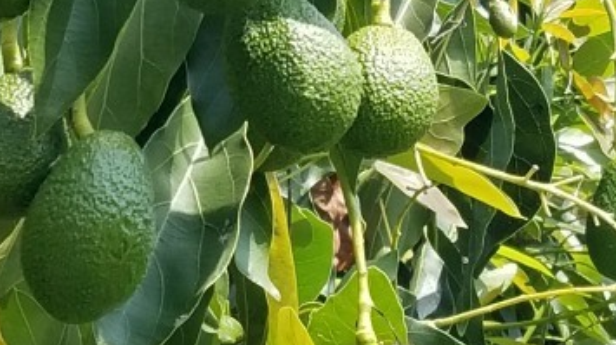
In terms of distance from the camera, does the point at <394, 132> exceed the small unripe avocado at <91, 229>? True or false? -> True
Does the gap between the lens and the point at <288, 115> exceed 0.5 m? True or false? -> True
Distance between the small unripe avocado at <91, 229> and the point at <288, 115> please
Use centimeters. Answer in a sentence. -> The vector from the small unripe avocado at <91, 229> to the point at <288, 115> has a length of 10.0 cm.
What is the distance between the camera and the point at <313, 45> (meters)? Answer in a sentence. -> In this image, the depth of the point at <313, 45> is roughly 0.908 m.
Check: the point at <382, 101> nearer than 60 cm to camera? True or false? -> False
